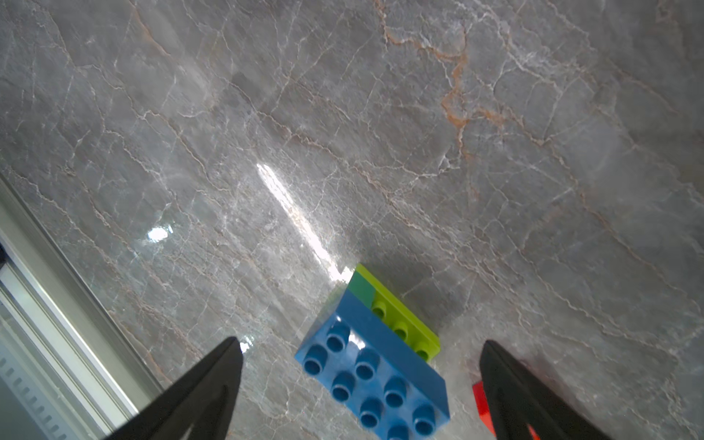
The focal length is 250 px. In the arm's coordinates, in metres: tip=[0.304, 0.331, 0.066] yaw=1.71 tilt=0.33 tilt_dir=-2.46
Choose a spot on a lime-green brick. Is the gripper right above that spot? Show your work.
Lime-green brick: at (387, 307)
Spot straight below the gripper: (362, 339)
Gap right in the image ≈ 0.009 m
Gap up in the image ≈ -0.006 m, ignoring height (the point only appears above the landing spot because of the viewpoint)
Image right, in the arm's axes = (cos(yaw), sin(yaw)) = (cos(1.71), sin(1.71)) = (-0.139, 0.990)
Image up, in the arm's axes = (-sin(yaw), cos(yaw)) = (-0.990, -0.139)
Move = gap right × image right + gap up × image up = 0.009 × (-0.139, 0.990) + (-0.006) × (-0.990, -0.139) = (0.005, 0.010) m
New position = tip + move = (0.304, 0.331) + (0.005, 0.010) = (0.309, 0.341) m
Length of the move = √(0.005² + 0.010²) = 0.011 m
Lined up (within 0.02 m)? 0.011 < 0.02, so yes
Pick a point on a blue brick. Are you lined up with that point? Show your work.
Blue brick: at (375, 376)
Spot straight below the gripper: (362, 339)
Gap right in the image ≈ 0.006 m
Gap up in the image ≈ -0.013 m
Image right, in the arm's axes = (cos(yaw), sin(yaw)) = (cos(1.71), sin(1.71)) = (-0.139, 0.990)
Image up, in the arm's axes = (-sin(yaw), cos(yaw)) = (-0.990, -0.139)
Move = gap right × image right + gap up × image up = 0.006 × (-0.139, 0.990) + (-0.013) × (-0.990, -0.139) = (0.012, 0.008) m
New position = tip + move = (0.304, 0.331) + (0.012, 0.008) = (0.316, 0.339) m
Length of the move = √(0.012² + 0.008²) = 0.014 m
Lined up (within 0.02 m)? 0.014 < 0.02, so yes
